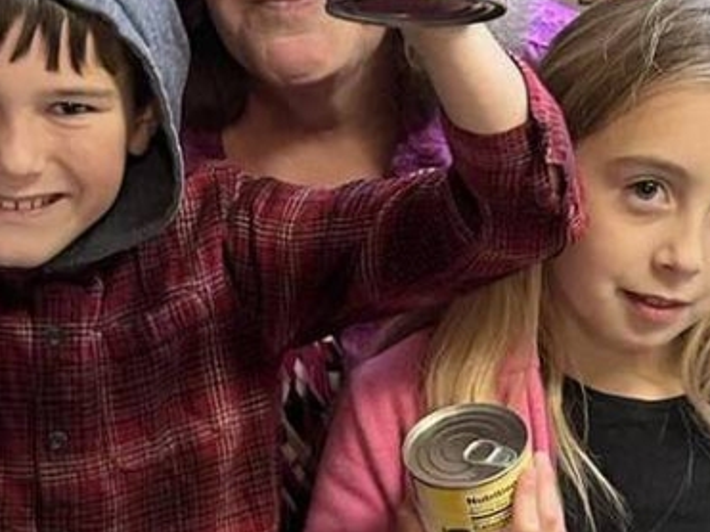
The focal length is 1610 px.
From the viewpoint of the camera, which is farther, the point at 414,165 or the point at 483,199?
the point at 414,165

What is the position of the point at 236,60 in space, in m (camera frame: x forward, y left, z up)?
(1.45, 0.11, 0.19)

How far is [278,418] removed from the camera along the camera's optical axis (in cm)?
130

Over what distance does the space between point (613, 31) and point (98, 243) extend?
1.53ft

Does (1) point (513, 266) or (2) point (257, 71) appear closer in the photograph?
(1) point (513, 266)

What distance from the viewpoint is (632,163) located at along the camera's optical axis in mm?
1297

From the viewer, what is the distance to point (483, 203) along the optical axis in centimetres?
109

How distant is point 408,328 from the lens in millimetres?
1410

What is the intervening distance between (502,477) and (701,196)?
0.33 m

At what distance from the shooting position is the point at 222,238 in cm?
123

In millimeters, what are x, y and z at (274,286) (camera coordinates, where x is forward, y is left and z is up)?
(1216, 61, -15)

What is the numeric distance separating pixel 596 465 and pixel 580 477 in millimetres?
31

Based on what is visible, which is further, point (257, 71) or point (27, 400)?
point (257, 71)

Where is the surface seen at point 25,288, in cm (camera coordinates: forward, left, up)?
(119, 25, -2)

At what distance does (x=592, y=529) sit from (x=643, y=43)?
0.39 m

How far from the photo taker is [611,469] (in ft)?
4.56

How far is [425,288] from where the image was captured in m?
1.17

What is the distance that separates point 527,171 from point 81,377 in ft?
1.19

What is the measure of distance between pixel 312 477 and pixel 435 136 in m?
0.32

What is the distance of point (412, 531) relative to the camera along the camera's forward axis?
117cm

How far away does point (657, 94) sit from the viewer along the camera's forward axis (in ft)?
4.26
